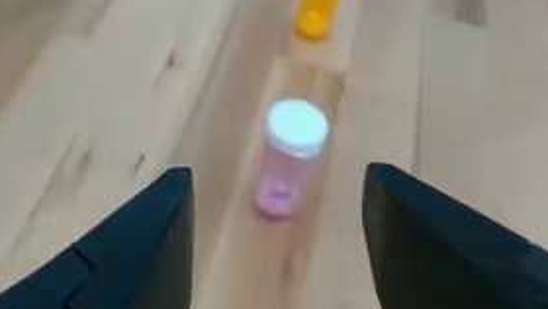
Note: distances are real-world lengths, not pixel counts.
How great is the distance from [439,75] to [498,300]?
13.80 inches

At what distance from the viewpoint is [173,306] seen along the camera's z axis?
3.37 inches

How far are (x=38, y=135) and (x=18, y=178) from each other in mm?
28

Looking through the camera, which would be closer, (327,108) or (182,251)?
(182,251)

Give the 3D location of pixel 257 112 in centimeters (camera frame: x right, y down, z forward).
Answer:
(-1.0, -2.4, 35.8)

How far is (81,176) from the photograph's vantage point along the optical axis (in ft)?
1.02

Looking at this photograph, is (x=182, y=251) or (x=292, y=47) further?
(x=292, y=47)

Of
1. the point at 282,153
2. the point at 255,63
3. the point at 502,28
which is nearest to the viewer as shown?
the point at 282,153

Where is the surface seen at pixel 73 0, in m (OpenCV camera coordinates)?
(-0.129, -0.098, 0.389)

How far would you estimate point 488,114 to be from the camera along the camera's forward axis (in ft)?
1.27

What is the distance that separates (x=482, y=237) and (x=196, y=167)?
25.5 cm

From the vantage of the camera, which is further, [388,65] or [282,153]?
[388,65]

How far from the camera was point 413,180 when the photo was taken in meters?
0.10

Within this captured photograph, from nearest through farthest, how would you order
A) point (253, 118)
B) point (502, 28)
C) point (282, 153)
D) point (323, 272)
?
1. point (282, 153)
2. point (323, 272)
3. point (253, 118)
4. point (502, 28)

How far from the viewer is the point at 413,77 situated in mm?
398

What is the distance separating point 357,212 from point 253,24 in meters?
0.15

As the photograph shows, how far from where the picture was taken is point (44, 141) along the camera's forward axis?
319mm

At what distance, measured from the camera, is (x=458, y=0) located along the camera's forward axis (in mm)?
457

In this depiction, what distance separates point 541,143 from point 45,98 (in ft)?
0.93

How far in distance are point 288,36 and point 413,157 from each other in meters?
0.11

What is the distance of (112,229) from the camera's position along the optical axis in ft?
0.26

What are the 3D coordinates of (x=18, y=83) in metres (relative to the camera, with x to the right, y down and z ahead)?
(-0.143, -0.039, 0.340)

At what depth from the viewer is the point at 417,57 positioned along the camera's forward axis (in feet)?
1.35
